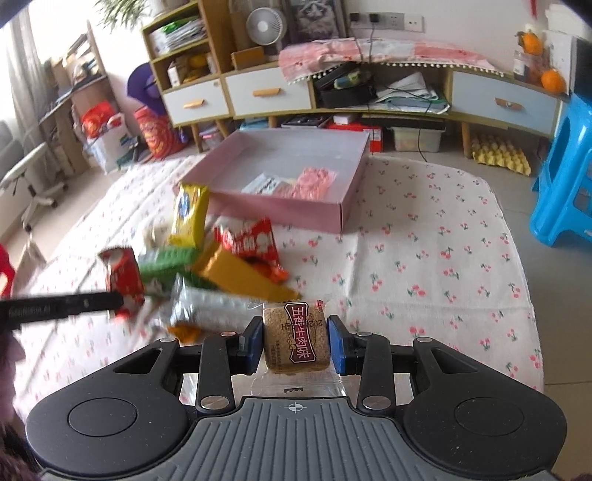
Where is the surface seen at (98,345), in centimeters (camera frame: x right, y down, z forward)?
(-23.4, 10.6, 25.4)

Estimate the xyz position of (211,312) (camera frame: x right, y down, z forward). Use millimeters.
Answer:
(-75, 50, 232)

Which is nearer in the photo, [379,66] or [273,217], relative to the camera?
[273,217]

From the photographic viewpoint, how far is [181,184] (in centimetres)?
34.2

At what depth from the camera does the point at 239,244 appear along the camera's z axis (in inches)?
11.35

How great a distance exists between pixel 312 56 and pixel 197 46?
0.64 metres

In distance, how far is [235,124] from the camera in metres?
1.23

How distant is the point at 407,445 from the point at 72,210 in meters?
2.06

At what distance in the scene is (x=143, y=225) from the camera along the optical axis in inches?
15.90

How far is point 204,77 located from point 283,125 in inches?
17.50

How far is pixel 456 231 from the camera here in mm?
291

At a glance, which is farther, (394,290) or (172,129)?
(172,129)

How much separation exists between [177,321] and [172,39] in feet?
4.22

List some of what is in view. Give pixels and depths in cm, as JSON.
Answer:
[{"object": "worktop", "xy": [426, 266], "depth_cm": 26.6}, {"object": "brown wrapped cake", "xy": [295, 338], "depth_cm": 12.2}]

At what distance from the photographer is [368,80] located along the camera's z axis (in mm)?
885

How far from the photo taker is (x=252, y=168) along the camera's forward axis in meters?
0.46

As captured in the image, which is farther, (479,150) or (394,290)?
(479,150)

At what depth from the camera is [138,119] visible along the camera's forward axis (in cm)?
129.5
